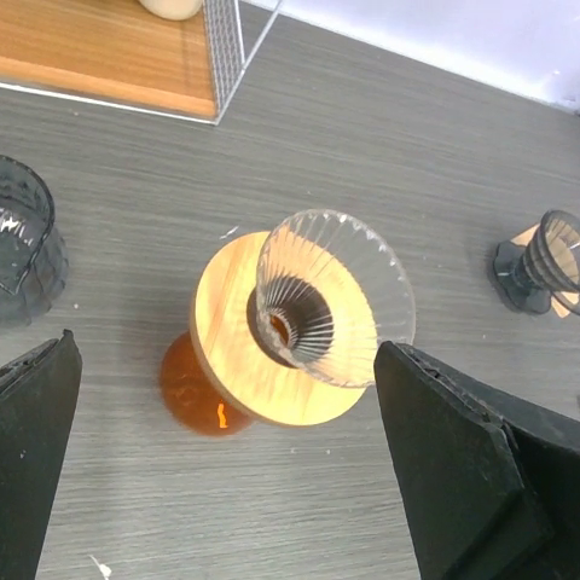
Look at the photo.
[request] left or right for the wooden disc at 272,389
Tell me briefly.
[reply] Should be right.
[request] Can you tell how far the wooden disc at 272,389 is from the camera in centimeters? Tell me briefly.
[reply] 28.7 cm from the camera.
